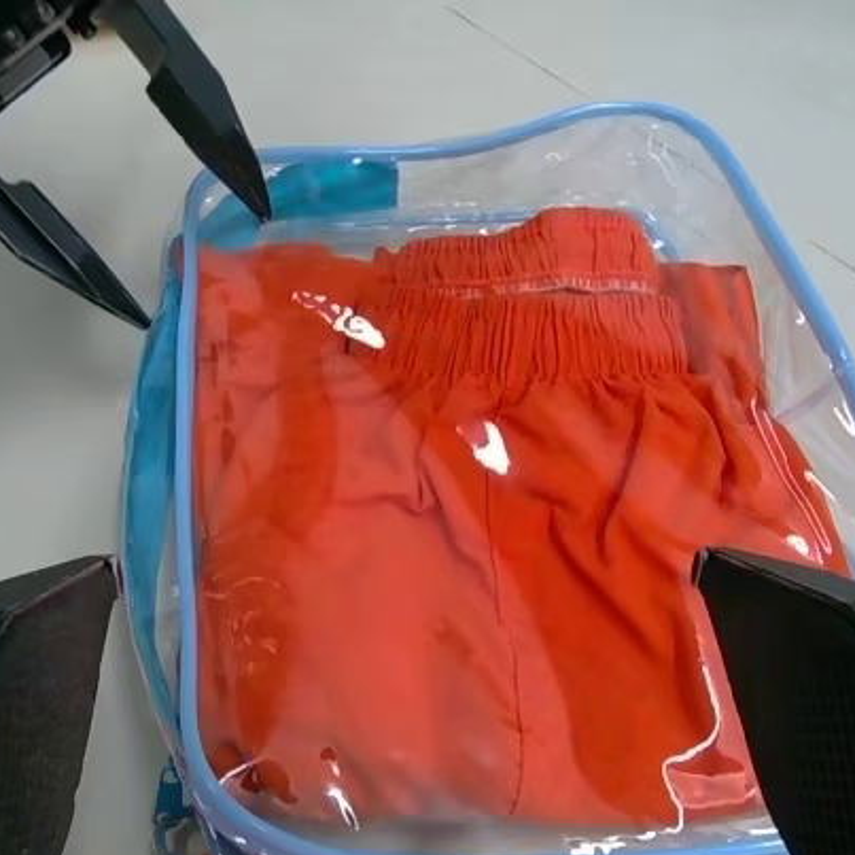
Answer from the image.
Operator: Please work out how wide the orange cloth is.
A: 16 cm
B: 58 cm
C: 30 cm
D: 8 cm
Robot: A
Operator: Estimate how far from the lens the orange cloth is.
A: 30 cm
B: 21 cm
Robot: B
